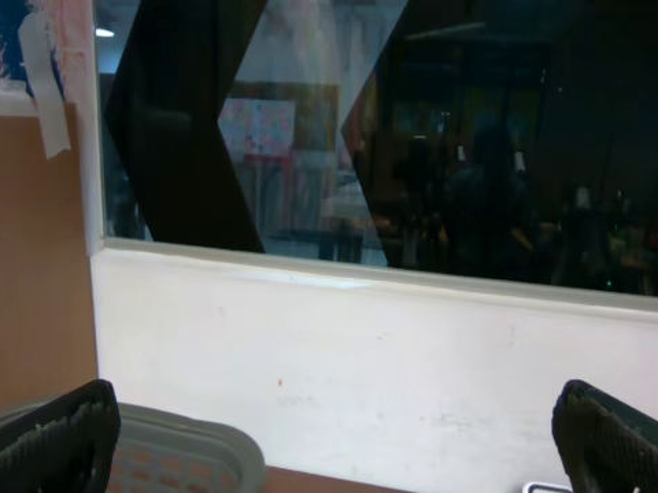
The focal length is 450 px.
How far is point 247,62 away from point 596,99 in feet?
1.636

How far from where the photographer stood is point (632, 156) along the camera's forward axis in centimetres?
60.3

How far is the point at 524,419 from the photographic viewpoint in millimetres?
692

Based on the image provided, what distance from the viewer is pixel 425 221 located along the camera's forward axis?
676 mm

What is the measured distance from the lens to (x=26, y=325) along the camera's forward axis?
2.118 feet

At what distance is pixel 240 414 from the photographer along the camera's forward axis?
78.5cm

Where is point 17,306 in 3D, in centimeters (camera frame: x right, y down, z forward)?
(-43.7, 8.4, 62.5)

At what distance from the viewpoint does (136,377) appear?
0.806 meters

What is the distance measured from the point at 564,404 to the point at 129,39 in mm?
789

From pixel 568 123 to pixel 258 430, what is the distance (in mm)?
696

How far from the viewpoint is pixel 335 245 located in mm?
710

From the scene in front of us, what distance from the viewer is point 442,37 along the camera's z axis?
612 mm

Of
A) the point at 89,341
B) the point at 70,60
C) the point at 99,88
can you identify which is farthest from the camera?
the point at 89,341

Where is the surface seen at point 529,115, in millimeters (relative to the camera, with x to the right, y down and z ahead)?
(280, -183, 615)

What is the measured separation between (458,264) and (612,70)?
334mm

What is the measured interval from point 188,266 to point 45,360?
25.5 centimetres

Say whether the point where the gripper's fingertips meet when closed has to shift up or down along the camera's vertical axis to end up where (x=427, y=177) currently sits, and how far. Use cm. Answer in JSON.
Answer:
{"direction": "up", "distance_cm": 13.6}

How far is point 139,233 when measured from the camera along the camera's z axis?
770 millimetres

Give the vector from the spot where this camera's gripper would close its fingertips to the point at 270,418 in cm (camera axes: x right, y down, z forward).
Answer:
(-10.2, 26.6, 68.0)

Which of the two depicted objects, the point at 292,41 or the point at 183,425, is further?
the point at 292,41

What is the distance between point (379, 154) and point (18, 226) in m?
0.517

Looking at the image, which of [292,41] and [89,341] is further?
[89,341]

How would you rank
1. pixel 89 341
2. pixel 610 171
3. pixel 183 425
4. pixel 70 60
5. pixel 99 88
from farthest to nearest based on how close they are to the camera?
1. pixel 89 341
2. pixel 99 88
3. pixel 70 60
4. pixel 610 171
5. pixel 183 425

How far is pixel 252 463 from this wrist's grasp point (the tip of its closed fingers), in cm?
37.3

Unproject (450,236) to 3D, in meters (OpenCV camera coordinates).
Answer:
(0.184, -0.016, 0.674)

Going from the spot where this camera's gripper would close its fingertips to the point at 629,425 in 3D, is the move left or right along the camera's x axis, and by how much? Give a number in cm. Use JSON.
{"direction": "right", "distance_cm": 4.9}

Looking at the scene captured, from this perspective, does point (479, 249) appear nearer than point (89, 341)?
Yes
